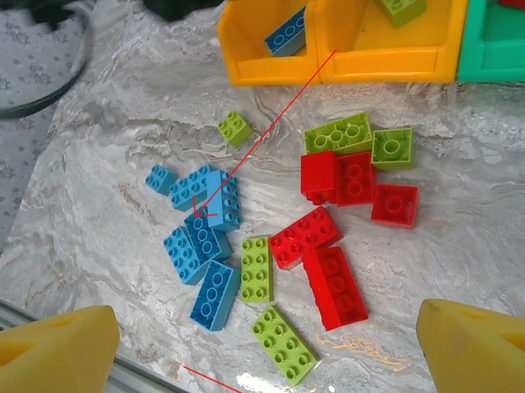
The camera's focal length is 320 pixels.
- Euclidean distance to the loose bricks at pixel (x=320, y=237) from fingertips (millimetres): 199
